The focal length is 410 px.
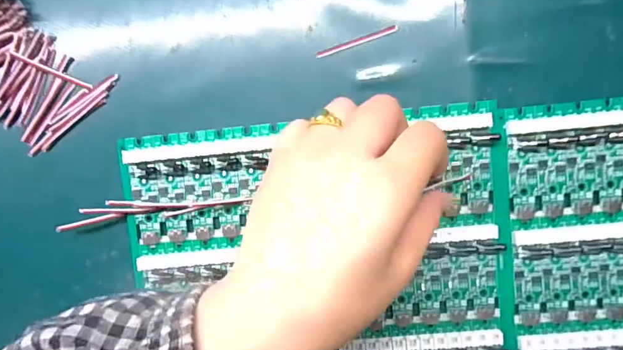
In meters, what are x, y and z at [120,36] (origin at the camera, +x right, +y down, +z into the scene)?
(-0.110, -0.079, 0.246)

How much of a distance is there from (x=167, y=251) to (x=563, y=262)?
0.233 metres

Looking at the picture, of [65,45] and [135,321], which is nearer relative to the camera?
[135,321]

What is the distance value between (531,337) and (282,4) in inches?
9.55

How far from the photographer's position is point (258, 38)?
0.244m

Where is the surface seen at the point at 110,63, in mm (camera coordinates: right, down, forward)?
(-117, -64, 246)

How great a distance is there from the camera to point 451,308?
23.9cm

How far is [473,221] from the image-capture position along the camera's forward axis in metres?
0.238

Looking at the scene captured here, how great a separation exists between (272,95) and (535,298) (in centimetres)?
19.5

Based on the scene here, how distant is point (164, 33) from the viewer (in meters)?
0.245

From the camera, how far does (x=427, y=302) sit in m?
0.240

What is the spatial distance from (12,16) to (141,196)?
0.402 ft

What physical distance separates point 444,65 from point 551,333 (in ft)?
0.559

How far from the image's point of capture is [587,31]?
0.775ft

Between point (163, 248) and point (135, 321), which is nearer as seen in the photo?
point (135, 321)

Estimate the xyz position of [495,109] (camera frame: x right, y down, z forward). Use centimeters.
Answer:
(10.5, -3.6, 23.5)

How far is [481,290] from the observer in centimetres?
23.9

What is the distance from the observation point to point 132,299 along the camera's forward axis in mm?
200

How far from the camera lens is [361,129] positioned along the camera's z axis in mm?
186

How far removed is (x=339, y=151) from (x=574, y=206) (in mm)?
151
